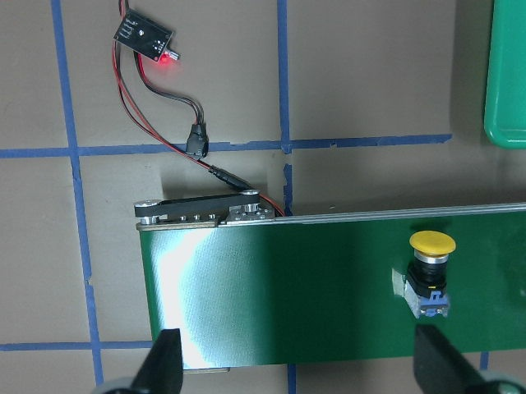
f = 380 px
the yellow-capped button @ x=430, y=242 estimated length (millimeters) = 39
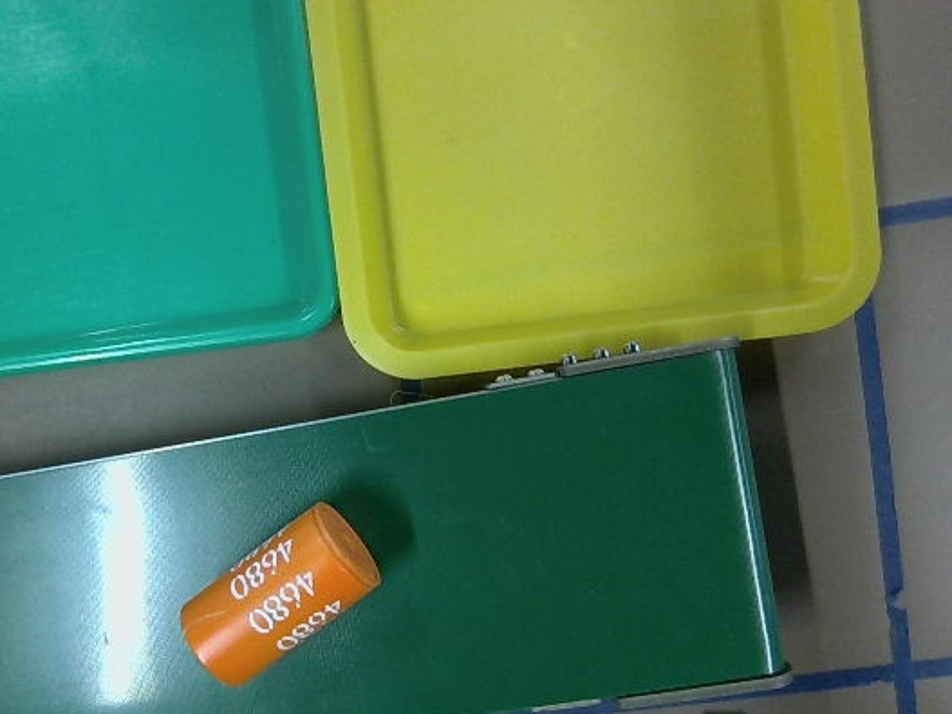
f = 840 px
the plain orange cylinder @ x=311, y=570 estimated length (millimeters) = 91
